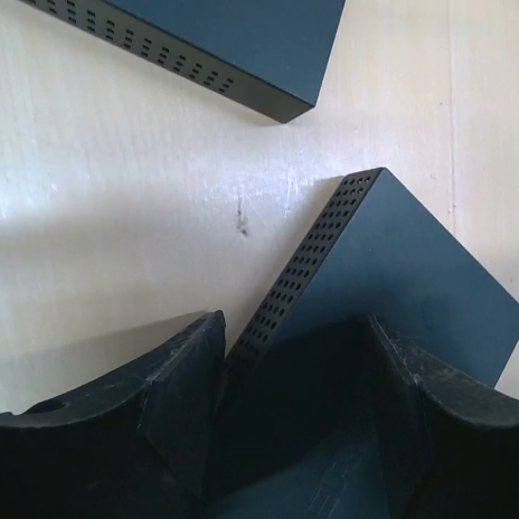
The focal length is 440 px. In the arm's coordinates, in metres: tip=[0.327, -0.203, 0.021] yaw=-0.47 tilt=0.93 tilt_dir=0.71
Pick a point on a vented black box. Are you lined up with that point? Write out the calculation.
Vented black box: pixel (260, 53)
Going straight down, the gripper lands at: (294, 322)
Gap right in the picture: about -0.017 m
Gap up in the picture: about 0.081 m
Picture right, in the arm's axes = (cos(yaw), sin(yaw)) = (cos(-0.47), sin(-0.47)) = (0.892, -0.453)
Picture up, in the arm's axes = (-sin(yaw), cos(yaw)) = (0.453, 0.892)
Move = gap right * picture right + gap up * picture up = -0.017 * (0.892, -0.453) + 0.081 * (0.453, 0.892) = (0.022, 0.080) m
New position = tip + move = (0.327, -0.203) + (0.022, 0.080) = (0.349, -0.123) m
Length of the move = sqrt(0.022^2 + 0.080^2) = 0.083 m
Lined up (within 0.02 m)? 0.083 >= 0.02, so no
